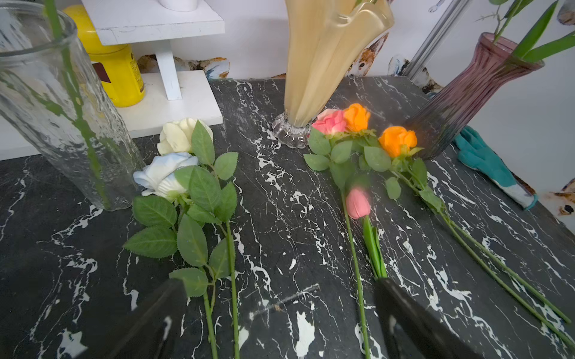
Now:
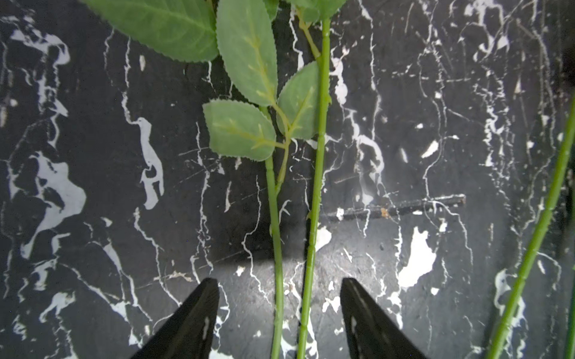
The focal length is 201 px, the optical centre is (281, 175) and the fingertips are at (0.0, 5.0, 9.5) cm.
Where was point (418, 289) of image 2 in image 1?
[310, 355]
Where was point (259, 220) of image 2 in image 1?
[202, 335]
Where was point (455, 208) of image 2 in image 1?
[316, 292]
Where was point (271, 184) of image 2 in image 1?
[207, 308]
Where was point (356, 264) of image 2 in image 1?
[267, 349]
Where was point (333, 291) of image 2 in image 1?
out of view
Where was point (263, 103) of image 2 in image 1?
[200, 265]
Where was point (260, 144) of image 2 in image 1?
[200, 286]
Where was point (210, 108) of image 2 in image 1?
[172, 274]
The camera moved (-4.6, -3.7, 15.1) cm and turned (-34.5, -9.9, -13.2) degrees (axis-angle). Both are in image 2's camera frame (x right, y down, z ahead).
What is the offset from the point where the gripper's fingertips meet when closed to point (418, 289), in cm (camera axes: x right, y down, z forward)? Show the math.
Same point in image 1: (310, 355)
Lens distortion: small
Without the rotation = (310, 355) rotated by (34.5, 9.9, 13.2) degrees = (315, 208)
Disparity in x = 315 - 418 = -103 px
Pixels from centre = 315 - 281 = 34 px
Depth = (focal length * move right - pixels from centre * move ahead) / disparity = (201 * (-4.6) - 34 * 15.1) / (-103) = (-924.6 - 513.4) / (-103) = -1438 / (-103) = 14.0 cm
Right of the camera: about 9.6 cm
Down from the camera: about 7.5 cm
Offset = (right, down, depth) - fingertips = (9.6, 7.5, 14.0) - (0.0, 5.0, 9.5) = (9.6, 2.5, 4.5) cm
Would closing now pinch that exact spot? no
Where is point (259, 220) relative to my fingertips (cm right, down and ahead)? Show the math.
Same point in image 1: (202, 335)
Lens distortion: small, but non-square pixels can throw off triangulation
Estimated depth: about 13.2 cm
Right of the camera: about -1.5 cm
Down from the camera: about 2.8 cm
Offset = (right, down, depth) - fingertips = (-1.5, 2.8, 13.2) - (0.0, 5.0, 9.5) = (-1.5, -2.2, 3.7) cm
Would closing now pinch that exact spot? no
